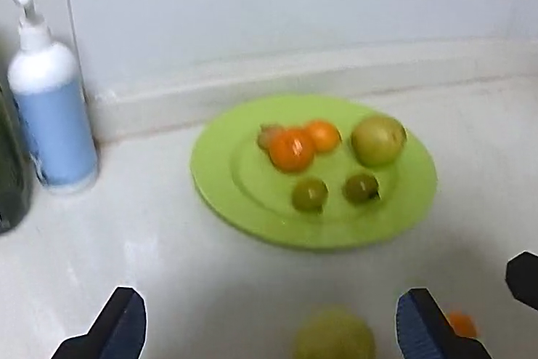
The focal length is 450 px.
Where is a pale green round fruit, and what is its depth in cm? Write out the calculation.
Position in the image: (378, 139)
Endpoints: (358, 160), (397, 121)
Size in pixels = √((397 - 358)² + (160 - 121)²) = 55 px
True size ≈ 5.1 cm
Distance = focal length · true size / size in pixels = 450 · 5.1 / 55 = 41.7 cm
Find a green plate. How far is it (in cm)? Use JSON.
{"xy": [247, 216], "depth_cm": 34.4}
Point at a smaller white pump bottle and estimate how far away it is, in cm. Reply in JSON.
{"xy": [53, 114], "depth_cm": 31.9}
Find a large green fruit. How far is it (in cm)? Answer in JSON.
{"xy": [335, 348], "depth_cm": 23.0}
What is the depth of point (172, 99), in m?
0.445
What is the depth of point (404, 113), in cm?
51.1
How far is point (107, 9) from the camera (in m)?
0.376
